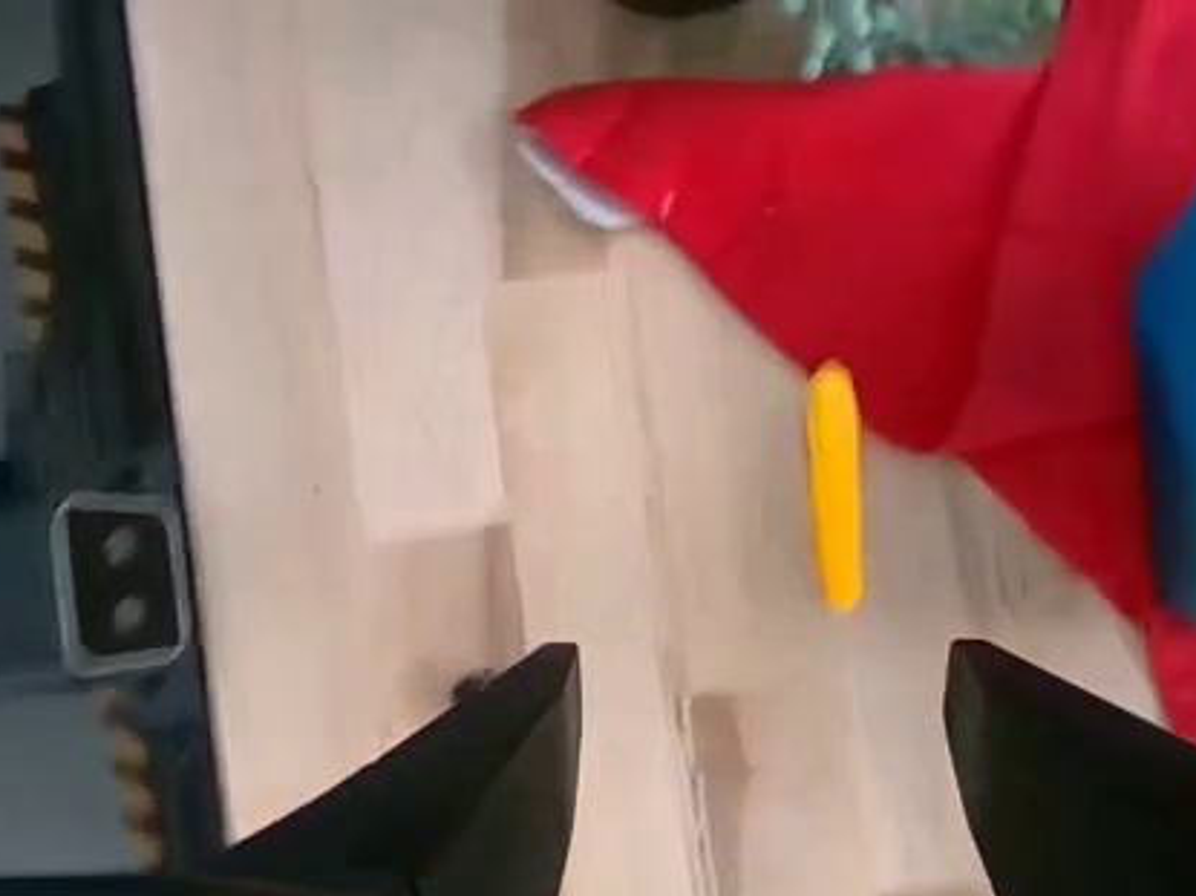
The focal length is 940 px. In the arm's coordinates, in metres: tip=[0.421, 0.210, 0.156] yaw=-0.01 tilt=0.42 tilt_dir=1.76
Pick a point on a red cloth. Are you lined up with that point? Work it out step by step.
Red cloth: at (920, 214)
Going straight down, the gripper lands at: (775, 617)
Gap right in the image ≈ 0.040 m
Gap up in the image ≈ 0.109 m
Image right, in the arm's axes = (cos(yaw), sin(yaw)) = (cos(-0.01), sin(-0.01)) = (1.000, -0.010)
Image up, in the arm's axes = (-sin(yaw), cos(yaw)) = (0.010, 1.000)
Move = gap right × image right + gap up × image up = 0.040 × (1.000, -0.010) + 0.109 × (0.010, 1.000) = (0.041, 0.109) m
New position = tip + move = (0.421, 0.210) + (0.041, 0.109) = (0.462, 0.319) m
Length of the move = √(0.041² + 0.109²) = 0.116 m
Lined up (within 0.02 m)? 0.116 ≥ 0.02, so no
